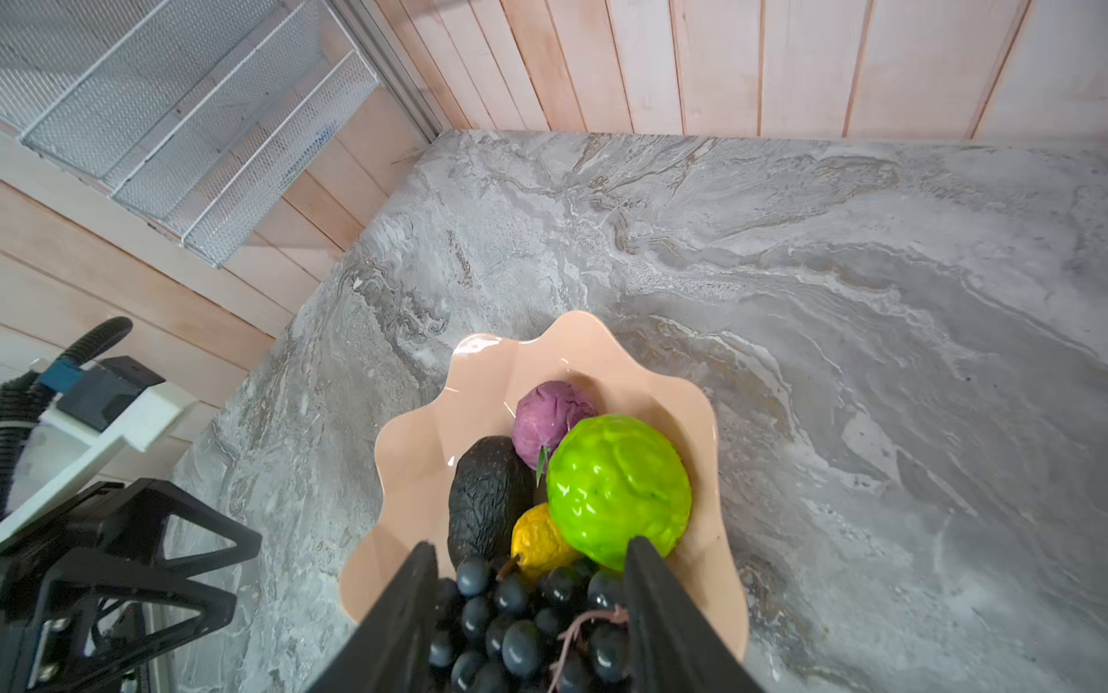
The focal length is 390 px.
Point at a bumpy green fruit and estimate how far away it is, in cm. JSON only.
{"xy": [617, 480], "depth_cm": 18.4}
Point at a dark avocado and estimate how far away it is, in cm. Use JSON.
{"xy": [494, 480], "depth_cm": 24.9}
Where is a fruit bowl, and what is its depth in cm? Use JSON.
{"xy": [498, 367], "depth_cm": 30.5}
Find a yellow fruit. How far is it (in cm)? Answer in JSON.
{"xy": [540, 547], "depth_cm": 21.4}
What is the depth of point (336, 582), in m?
0.341
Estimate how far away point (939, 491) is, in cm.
19.5
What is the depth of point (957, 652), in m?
0.170
